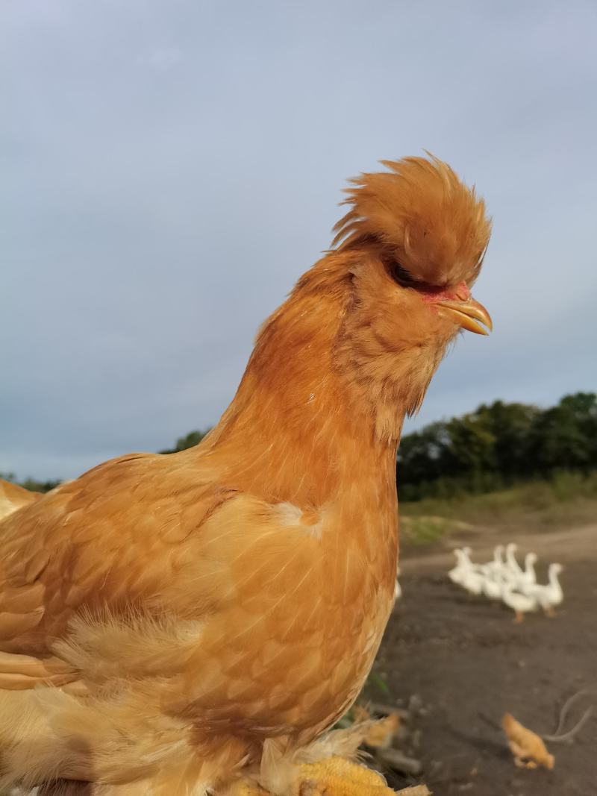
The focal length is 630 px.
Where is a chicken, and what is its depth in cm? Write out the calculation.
Position in the image: (525, 745)
Opposite edges: (503, 717), (545, 768)
Span in the image = sqrt((545 - 503)^2 + (768 - 717)^2) = 66 px
True span: about 33.0 cm
Distance = focal length * true span / span in the image = 630 * 33.0 / 66 = 315.0 cm
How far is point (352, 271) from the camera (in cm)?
168.7
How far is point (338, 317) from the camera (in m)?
1.68
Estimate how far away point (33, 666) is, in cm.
163.0
